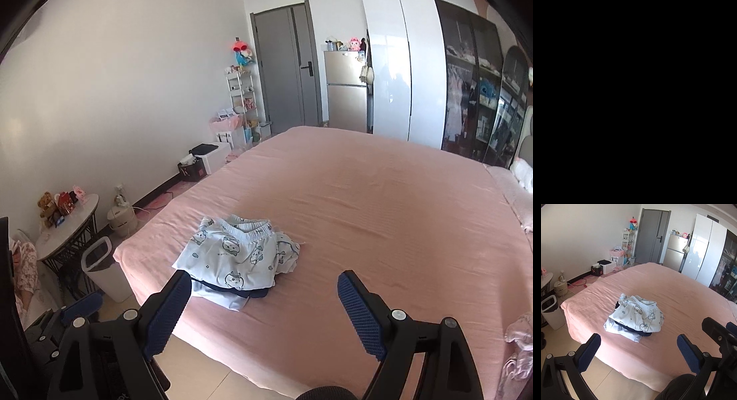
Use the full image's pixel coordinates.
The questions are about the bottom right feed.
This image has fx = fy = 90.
How far is the pink bed at <685, 294> from me, looking through this camera?
(A) 136.4 cm
(B) 76.4 cm
=> (B)
How far is the point at <666, 380> from me, looking through this camera?
(A) 48.6 cm
(B) 8.9 cm
(C) 15.7 cm
(D) 27.6 cm
=> (D)
How far is the point at <699, 261> from me, looking through this camera?
(A) 151.7 cm
(B) 232.3 cm
(C) 99.0 cm
=> (A)
How far is the point at <625, 263> from me, looking through this camera?
(A) 448.9 cm
(B) 226.8 cm
=> (B)
